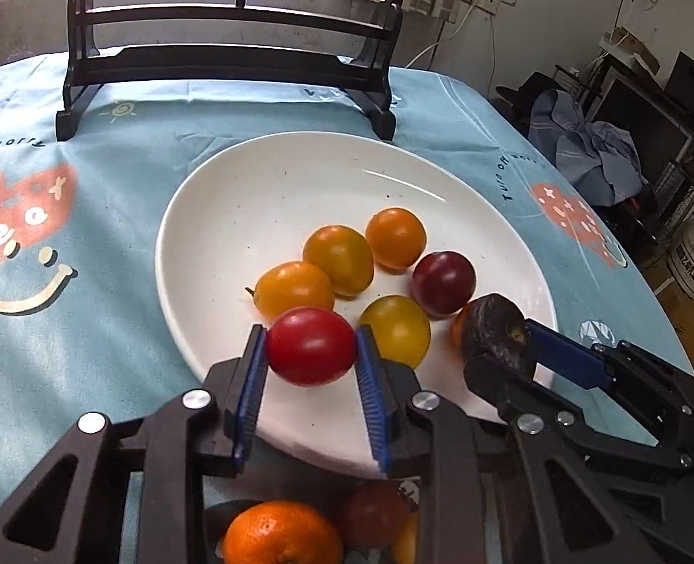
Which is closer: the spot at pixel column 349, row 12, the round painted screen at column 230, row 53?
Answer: the round painted screen at column 230, row 53
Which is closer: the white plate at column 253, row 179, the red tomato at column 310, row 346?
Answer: the red tomato
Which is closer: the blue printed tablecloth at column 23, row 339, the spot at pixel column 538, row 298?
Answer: the blue printed tablecloth at column 23, row 339
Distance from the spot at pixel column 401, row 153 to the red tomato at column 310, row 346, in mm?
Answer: 226 mm
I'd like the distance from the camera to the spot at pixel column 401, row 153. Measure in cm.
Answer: 28.7 cm
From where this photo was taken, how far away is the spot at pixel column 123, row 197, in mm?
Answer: 202 mm
